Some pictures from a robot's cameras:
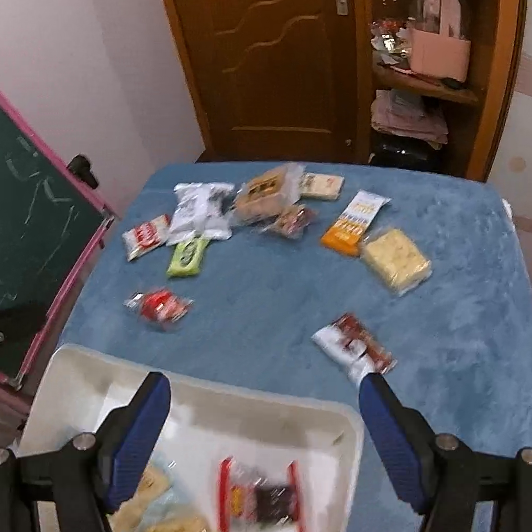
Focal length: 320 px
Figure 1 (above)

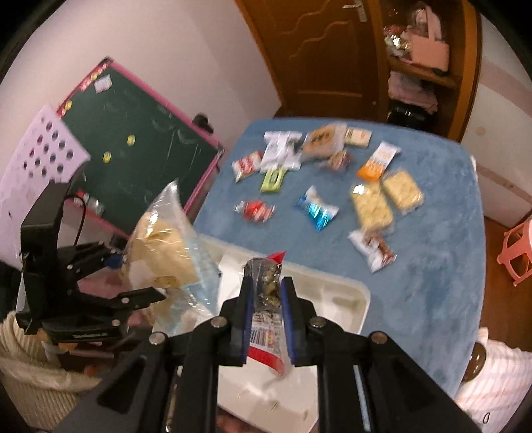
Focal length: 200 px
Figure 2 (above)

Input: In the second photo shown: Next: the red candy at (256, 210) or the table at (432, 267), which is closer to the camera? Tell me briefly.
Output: The table is closer to the camera.
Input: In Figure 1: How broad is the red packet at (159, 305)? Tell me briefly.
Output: Best guess: 47 mm.
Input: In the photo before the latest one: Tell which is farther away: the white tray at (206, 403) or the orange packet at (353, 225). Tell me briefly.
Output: The more distant is the orange packet.
